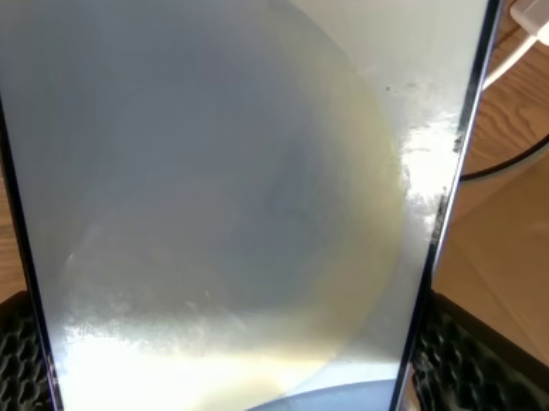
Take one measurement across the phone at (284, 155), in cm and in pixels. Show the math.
Real span ≈ 7.6 cm
Endpoints: (0, 155), (461, 155)
Span in pixels = 461 − 0 = 461 px
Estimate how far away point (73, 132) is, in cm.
7.2
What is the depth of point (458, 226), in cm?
69.9
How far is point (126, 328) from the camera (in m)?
0.089
